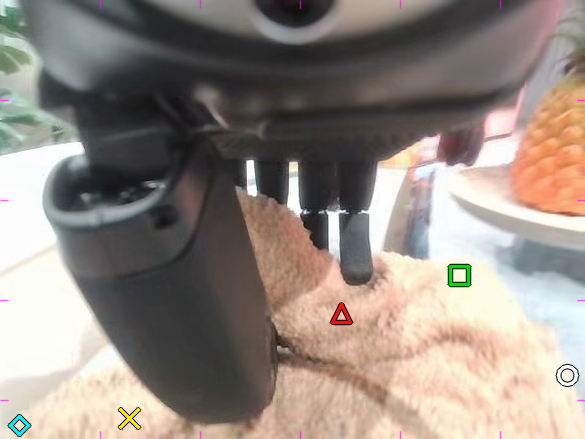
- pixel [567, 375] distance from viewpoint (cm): 9.4
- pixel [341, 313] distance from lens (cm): 9.2
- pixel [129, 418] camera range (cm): 8.7
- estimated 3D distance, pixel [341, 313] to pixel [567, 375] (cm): 8.2
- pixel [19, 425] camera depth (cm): 8.4
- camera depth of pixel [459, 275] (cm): 11.0
